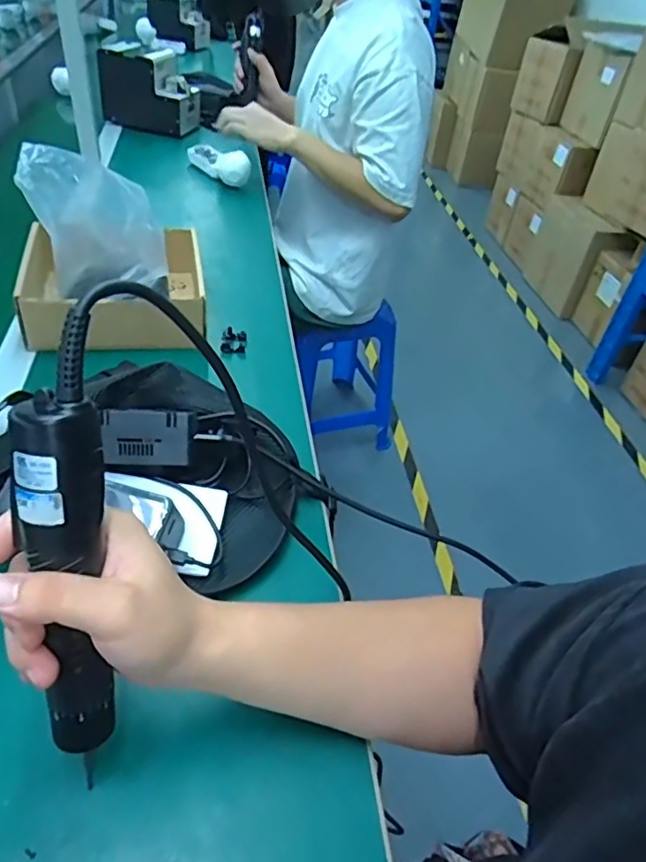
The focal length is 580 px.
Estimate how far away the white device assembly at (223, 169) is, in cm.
111.3
